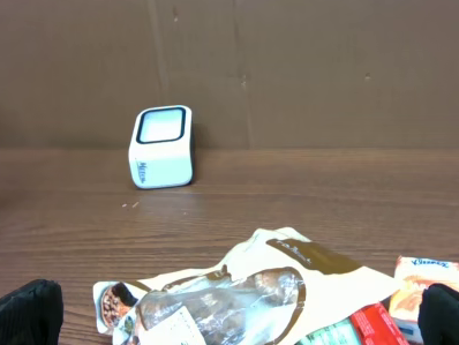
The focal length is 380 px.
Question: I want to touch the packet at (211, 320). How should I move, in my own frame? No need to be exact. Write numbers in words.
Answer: left: two centimetres / down: fifteen centimetres / forward: thirteen centimetres

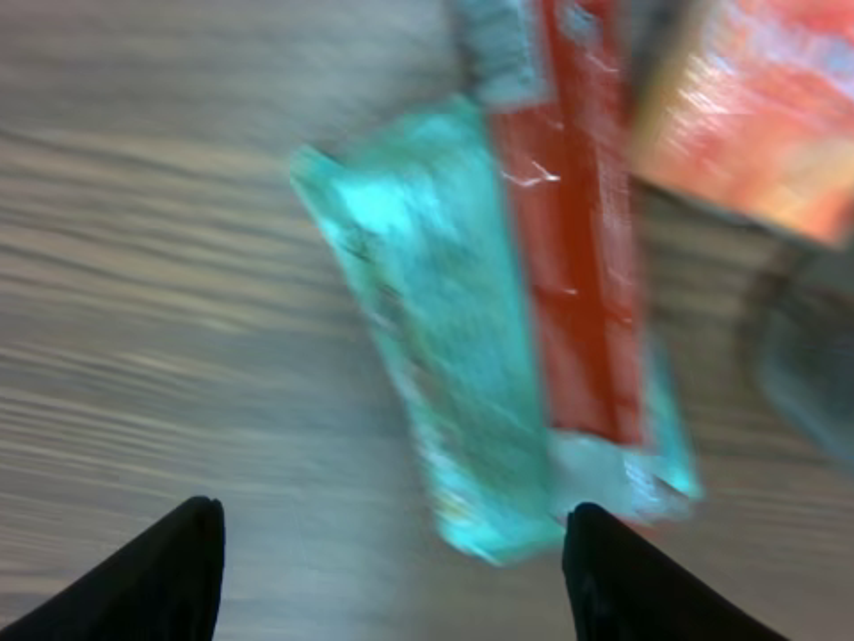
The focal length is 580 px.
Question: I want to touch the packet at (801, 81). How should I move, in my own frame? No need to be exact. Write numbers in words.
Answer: right: nine centimetres / up: seven centimetres / forward: six centimetres

